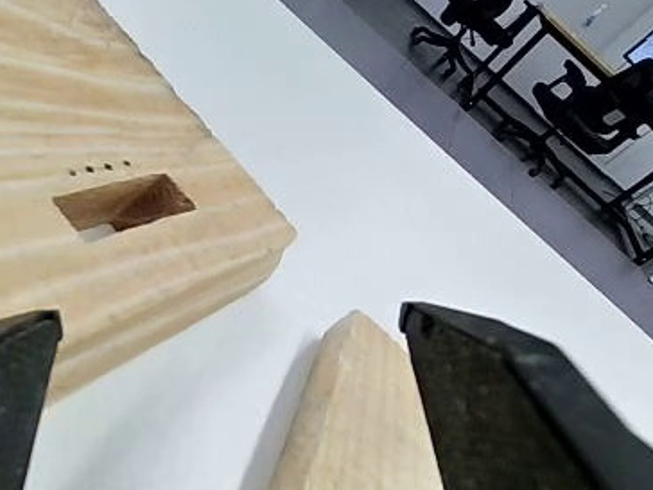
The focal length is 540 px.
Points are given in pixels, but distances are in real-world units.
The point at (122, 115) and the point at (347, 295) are 12.7 centimeters apart.
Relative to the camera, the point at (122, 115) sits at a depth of 17.5 centimeters.
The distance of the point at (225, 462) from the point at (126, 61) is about 14.6 centimeters.
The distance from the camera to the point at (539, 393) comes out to 6.7 centimeters.
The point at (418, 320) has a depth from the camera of 10.0 centimeters.
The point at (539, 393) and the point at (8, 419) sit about 7.3 centimeters from each other.
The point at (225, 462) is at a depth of 15.3 centimeters.
